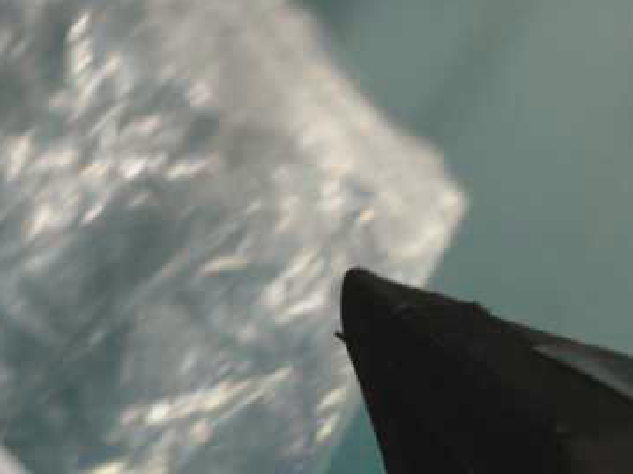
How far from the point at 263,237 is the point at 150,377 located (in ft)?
0.194

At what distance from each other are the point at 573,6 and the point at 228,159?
207mm

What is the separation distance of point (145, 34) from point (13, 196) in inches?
2.64

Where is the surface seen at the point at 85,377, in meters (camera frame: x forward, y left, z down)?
(0.277, 0.058, 0.035)

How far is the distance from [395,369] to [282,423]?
7.43 inches

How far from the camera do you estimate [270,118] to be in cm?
34.0

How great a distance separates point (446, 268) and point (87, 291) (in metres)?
0.145

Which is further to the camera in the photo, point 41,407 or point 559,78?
point 559,78

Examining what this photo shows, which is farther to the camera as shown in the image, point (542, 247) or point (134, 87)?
point (542, 247)

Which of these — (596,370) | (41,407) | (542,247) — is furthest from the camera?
(542,247)

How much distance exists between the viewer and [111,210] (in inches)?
11.51

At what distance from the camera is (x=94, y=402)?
0.278 m

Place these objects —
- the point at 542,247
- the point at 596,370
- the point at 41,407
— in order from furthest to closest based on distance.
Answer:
the point at 542,247 → the point at 41,407 → the point at 596,370

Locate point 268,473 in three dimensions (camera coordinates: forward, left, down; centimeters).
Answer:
(31.3, 1.3, 6.6)

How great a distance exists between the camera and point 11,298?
0.267m

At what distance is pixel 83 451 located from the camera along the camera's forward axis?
0.273 metres

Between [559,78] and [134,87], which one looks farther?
[559,78]

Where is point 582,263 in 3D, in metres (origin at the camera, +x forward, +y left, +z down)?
(0.442, -0.101, 0.010)

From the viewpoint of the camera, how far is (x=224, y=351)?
0.310 meters

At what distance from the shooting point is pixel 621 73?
0.486 meters

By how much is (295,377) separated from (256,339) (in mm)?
18

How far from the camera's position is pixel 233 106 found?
1.083 feet

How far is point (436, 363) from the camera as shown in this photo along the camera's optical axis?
11.9 cm
